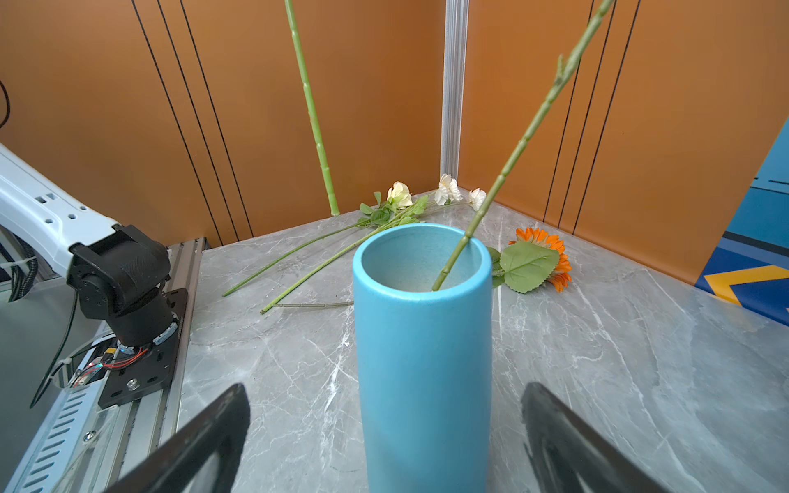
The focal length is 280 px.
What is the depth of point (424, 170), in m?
0.889
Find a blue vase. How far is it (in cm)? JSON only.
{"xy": [423, 331], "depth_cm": 12.0}
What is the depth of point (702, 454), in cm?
24.7
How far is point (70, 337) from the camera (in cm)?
42.0
